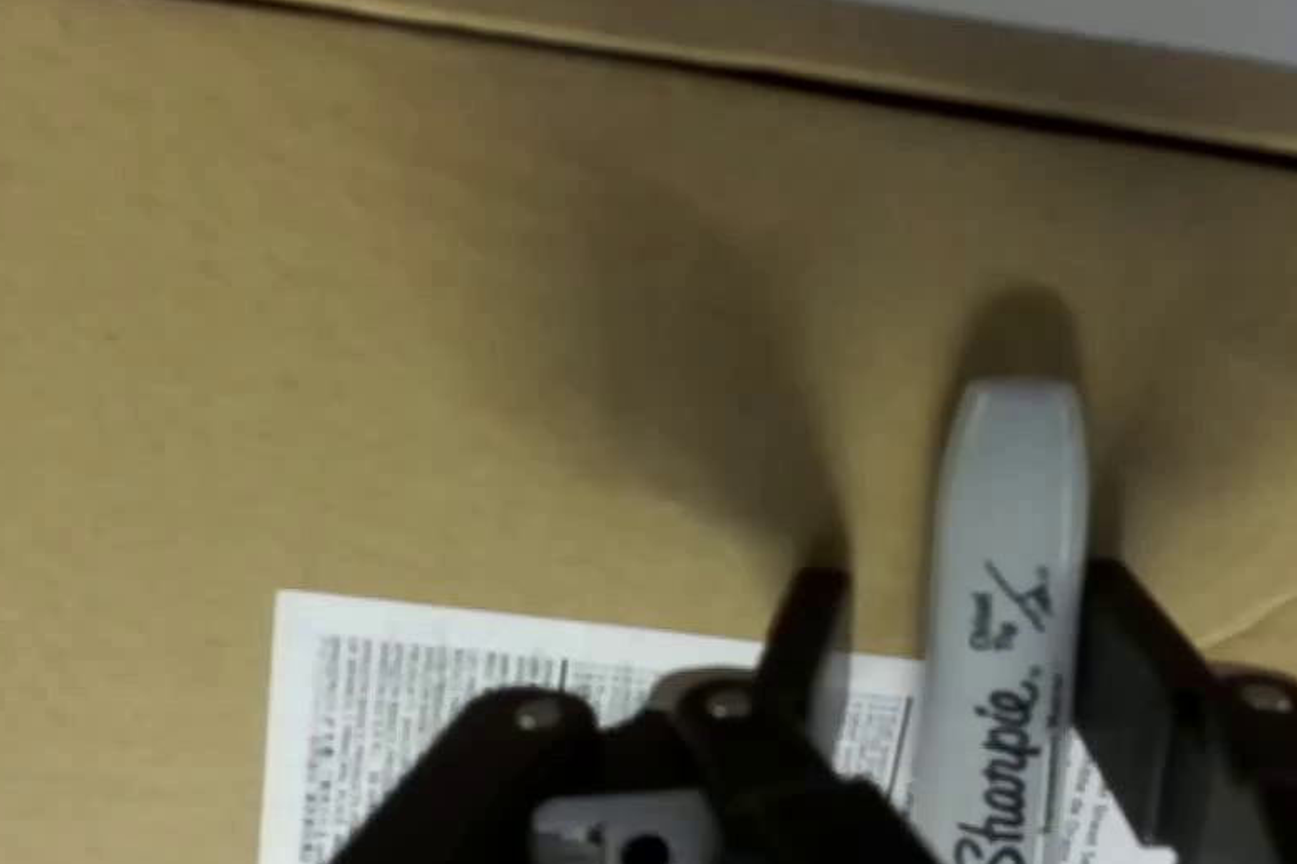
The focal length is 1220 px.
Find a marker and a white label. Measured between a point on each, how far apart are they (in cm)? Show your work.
Marker: pixel (1011, 507), depth ≈ 14.9 cm
White label: pixel (380, 661), depth ≈ 15.9 cm
Difference in the image plane ≈ 8.2 cm
Depth difference = 15.9 − 14.9 = 1.0 cm
Straight-line distance = √(difference in the image plane² + depth difference²) = √(8.2² + 1.0²) = 8.3 cm
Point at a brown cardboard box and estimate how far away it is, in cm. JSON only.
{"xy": [350, 261], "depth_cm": 14.7}
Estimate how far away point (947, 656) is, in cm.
15.3
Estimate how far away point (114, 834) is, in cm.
16.2
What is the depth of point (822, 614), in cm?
14.7
